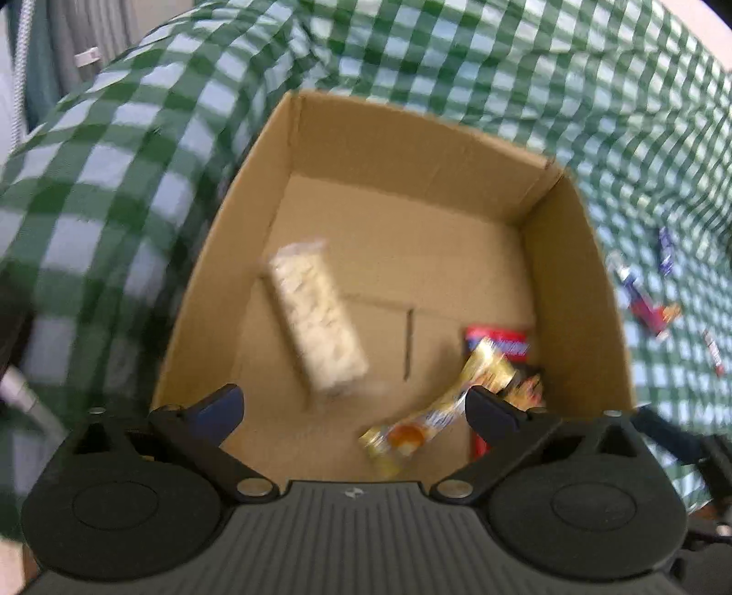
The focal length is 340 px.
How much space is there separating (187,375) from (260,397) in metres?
0.08

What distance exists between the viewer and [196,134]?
0.700 feet

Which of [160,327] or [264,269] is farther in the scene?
[264,269]

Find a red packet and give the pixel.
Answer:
(498,338)

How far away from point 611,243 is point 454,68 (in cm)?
37.2

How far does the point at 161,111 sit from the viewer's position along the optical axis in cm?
18.9

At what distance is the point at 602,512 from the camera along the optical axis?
1.63 inches

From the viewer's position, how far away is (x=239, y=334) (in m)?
0.24

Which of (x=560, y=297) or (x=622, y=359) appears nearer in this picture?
(x=622, y=359)

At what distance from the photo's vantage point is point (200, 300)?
165mm

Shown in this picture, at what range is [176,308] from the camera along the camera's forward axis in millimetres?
221

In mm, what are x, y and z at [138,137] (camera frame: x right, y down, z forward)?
(-146, -112, 173)

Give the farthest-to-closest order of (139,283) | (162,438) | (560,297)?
1. (560,297)
2. (139,283)
3. (162,438)

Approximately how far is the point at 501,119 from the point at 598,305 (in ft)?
1.24

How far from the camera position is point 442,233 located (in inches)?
13.14

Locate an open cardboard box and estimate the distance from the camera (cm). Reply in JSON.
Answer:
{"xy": [411, 151], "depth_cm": 29.6}

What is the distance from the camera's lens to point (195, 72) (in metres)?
0.22

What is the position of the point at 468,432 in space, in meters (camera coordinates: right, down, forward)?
(0.087, 0.100, 0.243)

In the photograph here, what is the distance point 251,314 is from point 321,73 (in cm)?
38.6

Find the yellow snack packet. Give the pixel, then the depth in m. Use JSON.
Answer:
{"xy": [438, 403], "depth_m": 0.222}
